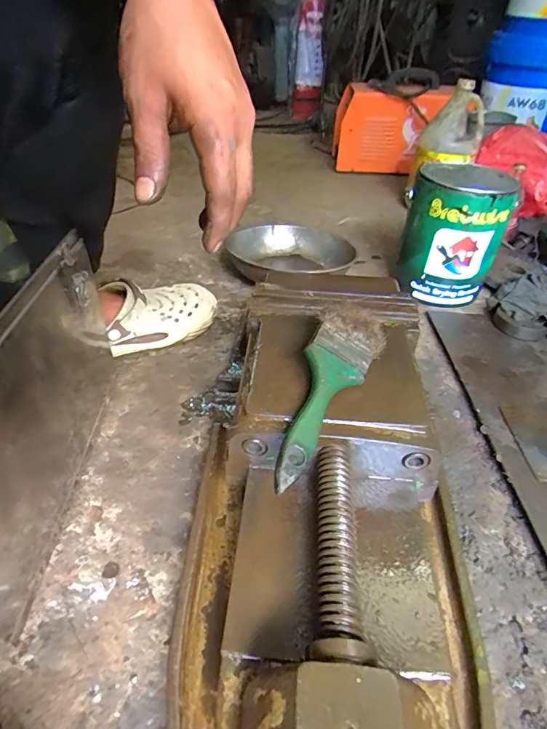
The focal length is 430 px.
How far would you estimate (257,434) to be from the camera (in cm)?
37.4

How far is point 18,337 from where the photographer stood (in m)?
0.347

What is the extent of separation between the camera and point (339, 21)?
172.9 cm

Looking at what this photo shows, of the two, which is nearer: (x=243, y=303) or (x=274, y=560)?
(x=274, y=560)

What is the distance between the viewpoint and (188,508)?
0.454m

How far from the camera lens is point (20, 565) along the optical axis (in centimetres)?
35.9

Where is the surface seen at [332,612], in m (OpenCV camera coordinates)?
(0.037, 0.155, 0.272)

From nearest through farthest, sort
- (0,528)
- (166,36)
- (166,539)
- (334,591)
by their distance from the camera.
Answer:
(166,36)
(334,591)
(0,528)
(166,539)

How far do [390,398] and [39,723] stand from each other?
1.212 feet

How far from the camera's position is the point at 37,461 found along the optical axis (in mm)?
382

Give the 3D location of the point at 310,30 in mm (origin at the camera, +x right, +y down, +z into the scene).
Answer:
(196, -1785, 2320)

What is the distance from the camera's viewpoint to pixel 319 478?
35.6cm

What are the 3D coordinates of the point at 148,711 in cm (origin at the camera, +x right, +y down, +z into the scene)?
(-9.3, 25.7, 32.3)

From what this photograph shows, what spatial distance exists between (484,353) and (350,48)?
1579 millimetres

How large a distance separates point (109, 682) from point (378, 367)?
35.0 centimetres

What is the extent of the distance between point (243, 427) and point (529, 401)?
1.425ft

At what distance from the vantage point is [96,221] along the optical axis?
0.490 m

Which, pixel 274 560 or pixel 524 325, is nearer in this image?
pixel 274 560

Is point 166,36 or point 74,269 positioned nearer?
point 166,36

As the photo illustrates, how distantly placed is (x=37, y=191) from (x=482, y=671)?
1.826ft

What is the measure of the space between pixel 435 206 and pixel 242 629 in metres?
0.679

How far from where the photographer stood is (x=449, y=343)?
2.278 ft

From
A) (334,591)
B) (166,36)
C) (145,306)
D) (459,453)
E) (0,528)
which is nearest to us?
(166,36)
